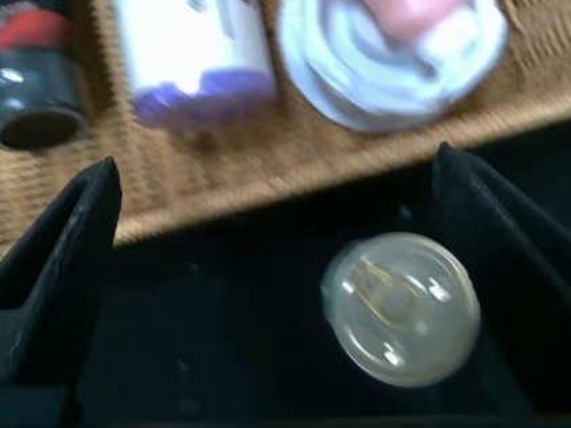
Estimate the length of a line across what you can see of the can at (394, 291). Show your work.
Real size ≈ 6.9 cm
Opposite edges: (367, 240), (442, 381)
Size in pixels = √((442 - 367)² + (381 - 240)²) = 160 px
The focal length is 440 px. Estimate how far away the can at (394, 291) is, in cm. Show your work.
Distance from the camera = focal length × real size / size in pixels = 440 × 6.9 / 160 = 19.0 cm
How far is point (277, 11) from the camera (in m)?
0.232
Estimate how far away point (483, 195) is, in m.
0.095
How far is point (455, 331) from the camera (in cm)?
19.6
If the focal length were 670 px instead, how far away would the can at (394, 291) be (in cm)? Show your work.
Distance from the camera = focal length × real size / size in pixels = 670 × 6.9 / 160 = 28.9 cm
